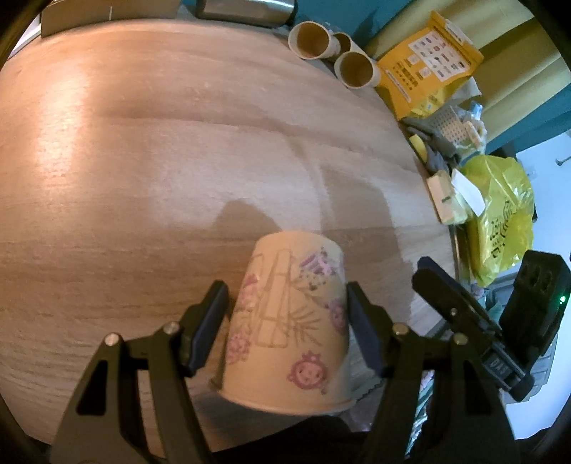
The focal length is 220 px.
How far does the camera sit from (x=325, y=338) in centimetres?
8.0

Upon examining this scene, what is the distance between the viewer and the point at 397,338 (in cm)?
6.8

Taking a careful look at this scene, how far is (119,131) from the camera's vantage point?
0.378 feet

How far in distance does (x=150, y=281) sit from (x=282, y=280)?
0.078 metres

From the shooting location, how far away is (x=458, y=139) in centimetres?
34.1

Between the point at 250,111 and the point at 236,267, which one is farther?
the point at 250,111

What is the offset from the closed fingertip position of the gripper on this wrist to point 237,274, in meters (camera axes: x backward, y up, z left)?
(-0.005, 0.007, 0.030)

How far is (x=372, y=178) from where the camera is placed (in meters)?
0.248

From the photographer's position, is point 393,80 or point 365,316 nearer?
point 365,316

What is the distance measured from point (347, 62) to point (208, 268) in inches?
15.60

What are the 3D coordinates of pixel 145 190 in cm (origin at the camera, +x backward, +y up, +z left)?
(-11.8, 2.6, 8.9)

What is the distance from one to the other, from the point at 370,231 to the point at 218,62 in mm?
252

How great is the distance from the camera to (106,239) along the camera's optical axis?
98mm

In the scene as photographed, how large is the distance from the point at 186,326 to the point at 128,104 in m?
0.173

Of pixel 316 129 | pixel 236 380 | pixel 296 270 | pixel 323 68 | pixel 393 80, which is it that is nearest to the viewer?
pixel 236 380

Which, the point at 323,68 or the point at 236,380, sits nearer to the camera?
the point at 236,380

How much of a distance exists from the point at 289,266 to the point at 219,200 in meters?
0.075

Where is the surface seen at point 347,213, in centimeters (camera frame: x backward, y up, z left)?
(-20.5, 1.7, -6.1)

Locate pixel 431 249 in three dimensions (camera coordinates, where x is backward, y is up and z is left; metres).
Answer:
(-0.285, -0.028, -0.230)

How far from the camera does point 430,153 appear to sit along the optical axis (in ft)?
1.104

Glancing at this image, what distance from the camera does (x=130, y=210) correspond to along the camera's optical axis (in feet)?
0.362

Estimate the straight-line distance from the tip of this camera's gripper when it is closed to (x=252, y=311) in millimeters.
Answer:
44

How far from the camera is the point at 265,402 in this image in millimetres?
62

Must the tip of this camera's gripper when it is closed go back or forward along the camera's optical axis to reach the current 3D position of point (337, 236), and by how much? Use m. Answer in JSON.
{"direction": "forward", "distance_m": 0.058}

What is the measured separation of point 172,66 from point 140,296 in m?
0.212

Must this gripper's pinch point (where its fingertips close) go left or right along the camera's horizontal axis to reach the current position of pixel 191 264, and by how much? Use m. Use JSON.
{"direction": "left", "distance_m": 0.055}

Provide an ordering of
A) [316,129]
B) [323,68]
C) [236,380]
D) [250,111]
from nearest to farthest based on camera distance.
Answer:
[236,380] < [250,111] < [316,129] < [323,68]
